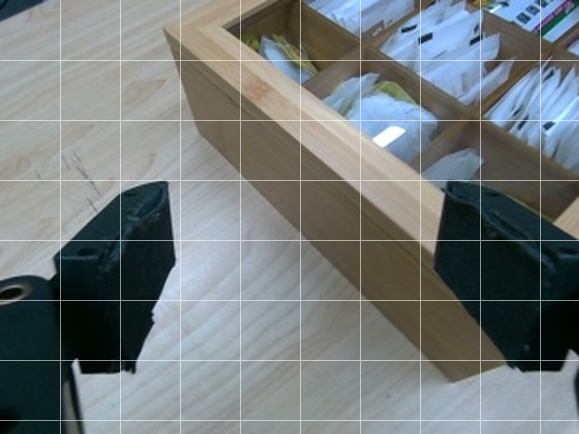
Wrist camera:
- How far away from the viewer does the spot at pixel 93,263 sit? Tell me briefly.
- Close to 6.7 cm.
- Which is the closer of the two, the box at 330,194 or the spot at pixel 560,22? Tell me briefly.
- Going with the box at 330,194.
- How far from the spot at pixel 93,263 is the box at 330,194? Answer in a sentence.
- My estimate is 12.3 cm.
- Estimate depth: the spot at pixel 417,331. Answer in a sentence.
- It's 19.5 cm away.
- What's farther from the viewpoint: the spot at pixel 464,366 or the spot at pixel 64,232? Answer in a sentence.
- That would be the spot at pixel 64,232.
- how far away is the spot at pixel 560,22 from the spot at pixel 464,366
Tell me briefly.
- roughly 20.5 cm
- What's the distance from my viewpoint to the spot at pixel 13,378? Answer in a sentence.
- It's roughly 5.1 cm from the lens.
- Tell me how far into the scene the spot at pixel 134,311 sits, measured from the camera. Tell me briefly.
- Estimated at 7.8 cm.
